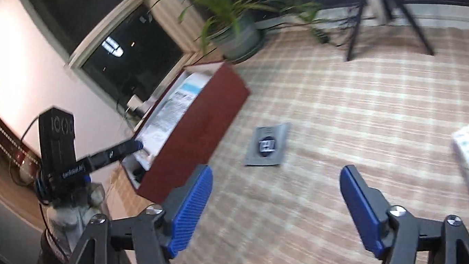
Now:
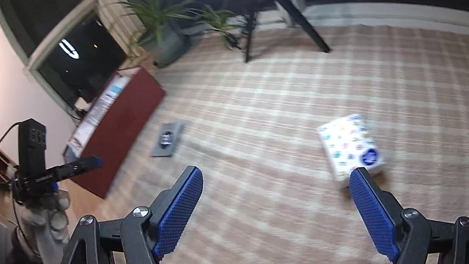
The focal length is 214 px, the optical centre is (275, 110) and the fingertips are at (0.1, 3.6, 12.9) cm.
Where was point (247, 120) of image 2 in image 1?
[370, 125]
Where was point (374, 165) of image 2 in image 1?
out of view
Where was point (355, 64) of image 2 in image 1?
[459, 69]
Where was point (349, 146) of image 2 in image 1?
out of view
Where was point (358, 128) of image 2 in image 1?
out of view
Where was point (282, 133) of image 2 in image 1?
[413, 139]
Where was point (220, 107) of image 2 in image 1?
[332, 110]
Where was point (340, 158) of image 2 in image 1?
out of view
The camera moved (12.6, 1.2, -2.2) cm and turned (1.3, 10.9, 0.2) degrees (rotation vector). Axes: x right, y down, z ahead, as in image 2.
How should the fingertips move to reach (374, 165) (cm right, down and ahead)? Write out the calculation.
Same point in image 1: out of view, so can't triangulate
Depth by eye ≈ 19.8 cm
Right of the camera ≈ 10.2 cm
Down from the camera ≈ 5.6 cm
Offset = (right, down, depth) - fingertips = (10.2, 5.6, 19.8) - (0.1, 3.6, 12.9) = (10.1, 2.0, 6.9) cm
Between the fingers? no
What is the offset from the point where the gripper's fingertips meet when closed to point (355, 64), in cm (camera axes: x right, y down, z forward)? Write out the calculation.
Same point in image 1: (459, 69)
Lens distortion: too large to triangulate
Depth by eye ≈ 33.2 cm
Right of the camera ≈ 13.3 cm
Down from the camera ≈ -7.8 cm
Offset = (right, down, depth) - fingertips = (13.3, -7.8, 33.2) - (0.1, 3.6, 12.9) = (13.2, -11.4, 20.3) cm
Between the fingers? no
